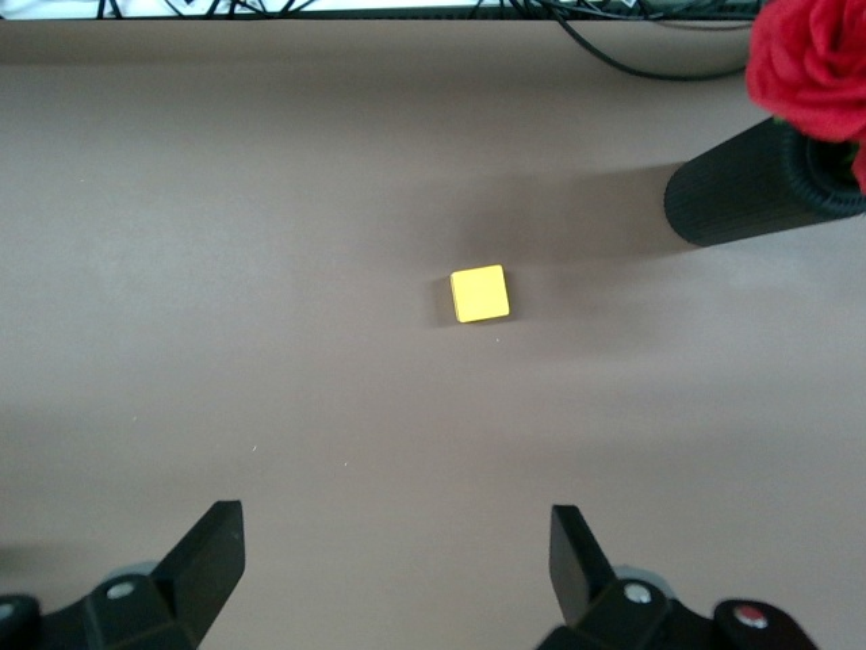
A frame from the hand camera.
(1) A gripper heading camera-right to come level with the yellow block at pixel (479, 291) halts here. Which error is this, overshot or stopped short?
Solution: Stopped short
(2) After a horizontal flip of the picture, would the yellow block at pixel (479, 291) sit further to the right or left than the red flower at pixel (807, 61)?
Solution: Right
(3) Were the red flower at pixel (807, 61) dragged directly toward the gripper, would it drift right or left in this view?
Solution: Left
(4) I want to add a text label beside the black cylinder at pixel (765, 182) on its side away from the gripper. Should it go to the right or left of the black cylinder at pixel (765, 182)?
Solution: Right
